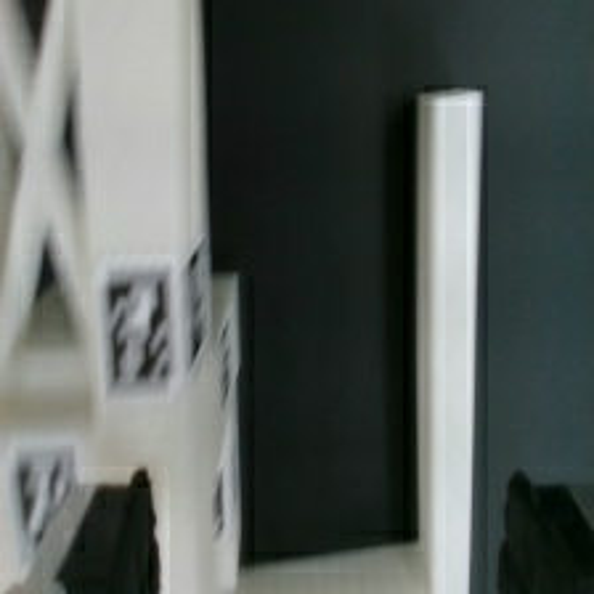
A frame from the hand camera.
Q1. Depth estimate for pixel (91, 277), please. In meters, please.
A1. 0.130 metres

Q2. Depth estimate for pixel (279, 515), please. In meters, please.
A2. 0.256 metres

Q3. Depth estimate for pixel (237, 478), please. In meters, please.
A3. 0.241 metres

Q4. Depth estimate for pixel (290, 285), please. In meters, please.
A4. 0.234 metres

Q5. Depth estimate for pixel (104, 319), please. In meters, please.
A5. 0.132 metres

